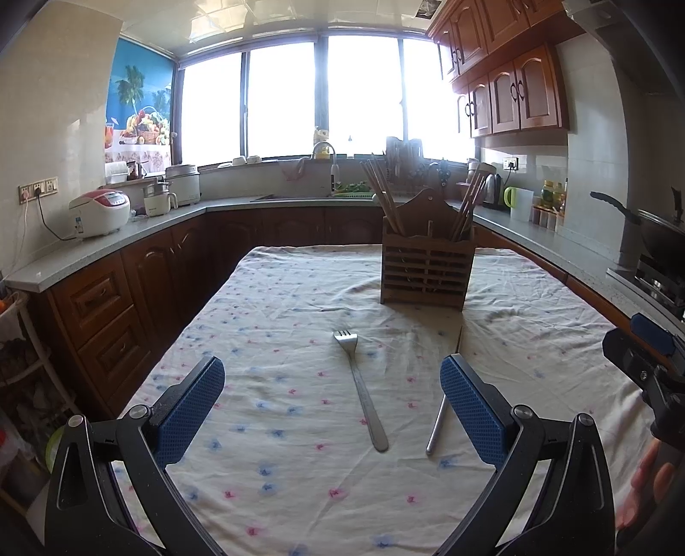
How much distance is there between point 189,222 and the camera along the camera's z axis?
4.161 feet

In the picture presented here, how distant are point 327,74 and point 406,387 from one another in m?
2.304

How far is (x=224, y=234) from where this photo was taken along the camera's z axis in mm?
1480

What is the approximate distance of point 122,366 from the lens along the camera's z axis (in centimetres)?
75.5

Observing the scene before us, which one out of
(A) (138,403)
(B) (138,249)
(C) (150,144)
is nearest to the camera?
(A) (138,403)

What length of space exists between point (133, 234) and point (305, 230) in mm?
901

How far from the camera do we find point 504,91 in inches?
36.23

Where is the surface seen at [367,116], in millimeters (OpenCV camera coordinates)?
(301, -1314, 1815)

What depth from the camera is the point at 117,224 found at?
926mm

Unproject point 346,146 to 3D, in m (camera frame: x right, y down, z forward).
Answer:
(0.137, -1.058, 1.886)

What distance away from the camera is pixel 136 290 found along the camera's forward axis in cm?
88.4

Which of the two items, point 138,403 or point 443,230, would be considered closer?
point 138,403

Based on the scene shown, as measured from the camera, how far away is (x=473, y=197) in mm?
383

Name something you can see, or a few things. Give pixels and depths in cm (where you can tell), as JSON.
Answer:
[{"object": "rice cooker", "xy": [100, 211]}, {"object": "flowered tablecloth", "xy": [278, 299], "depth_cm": 44.4}, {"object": "slatted wooden utensil holder", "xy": [423, 273], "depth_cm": 39.5}, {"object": "steel fork", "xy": [361, 387], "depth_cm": 25.9}, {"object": "wok", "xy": [655, 226]}]

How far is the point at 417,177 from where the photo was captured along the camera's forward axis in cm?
162.5

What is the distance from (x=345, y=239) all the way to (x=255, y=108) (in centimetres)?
147.5

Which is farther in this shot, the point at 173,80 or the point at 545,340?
the point at 173,80

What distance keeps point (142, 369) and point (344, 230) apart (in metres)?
1.232
